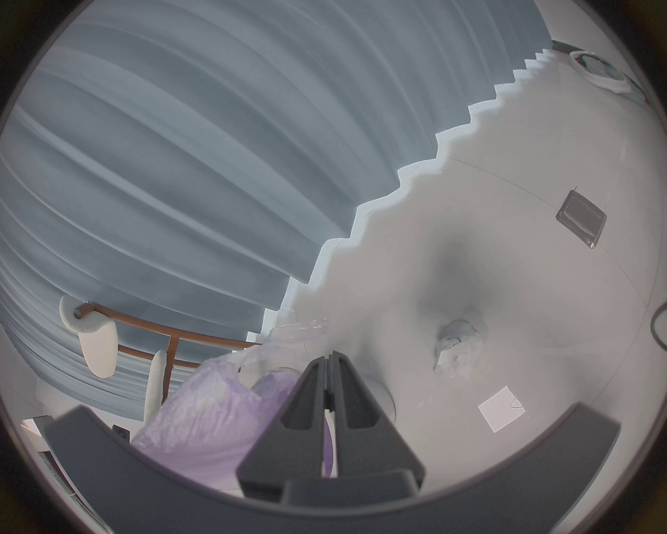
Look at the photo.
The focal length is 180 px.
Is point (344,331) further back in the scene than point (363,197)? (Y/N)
N
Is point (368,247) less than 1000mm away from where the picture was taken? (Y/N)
Y
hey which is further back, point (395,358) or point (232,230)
point (232,230)
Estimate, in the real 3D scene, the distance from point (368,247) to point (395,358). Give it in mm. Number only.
329
